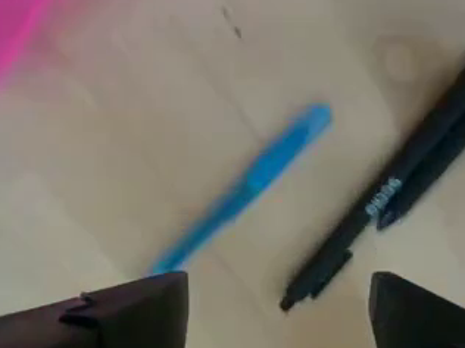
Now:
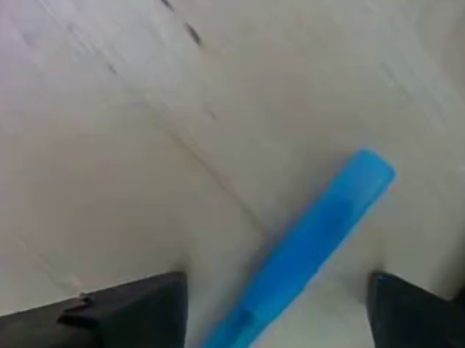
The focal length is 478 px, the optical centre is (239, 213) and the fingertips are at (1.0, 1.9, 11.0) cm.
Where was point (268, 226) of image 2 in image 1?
[263, 137]
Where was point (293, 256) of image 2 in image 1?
[274, 155]
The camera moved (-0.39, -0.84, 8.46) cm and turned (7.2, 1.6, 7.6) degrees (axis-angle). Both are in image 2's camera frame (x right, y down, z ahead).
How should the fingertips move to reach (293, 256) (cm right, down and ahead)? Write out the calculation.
In image 1: (274, 155)
Lens distortion: small
With the camera's turn undone = (274, 155) rotated by (-7.2, -1.6, -7.6) degrees = (256, 212)
Disparity in y = 212 - 256 = -44 px
Pixels from centre = 212 - 213 = -1 px
Depth = (focal length · move down - pixels from centre · move ahead) / disparity = (478 · (-0.84) - (-1) · 8.46) / (-44) = (-401.52 - (-8.46)) / (-44) = -393.06 / (-44) = 8.9 cm
Right of the camera = (x - centre x) · depth / focal length = (293 - 239) · 8.9 / 478 = 1.0 cm
Down from the camera = (y - centre y) · depth / focal length = (256 - 213) · 8.9 / 478 = 0.8 cm
From the fingertips = (right, down, depth) - fingertips = (1.0, 0.8, 8.9) - (1.0, 1.9, 11.0) = (0.0, -1.1, -2.1) cm
Would closing now pinch that exact spot? maybe
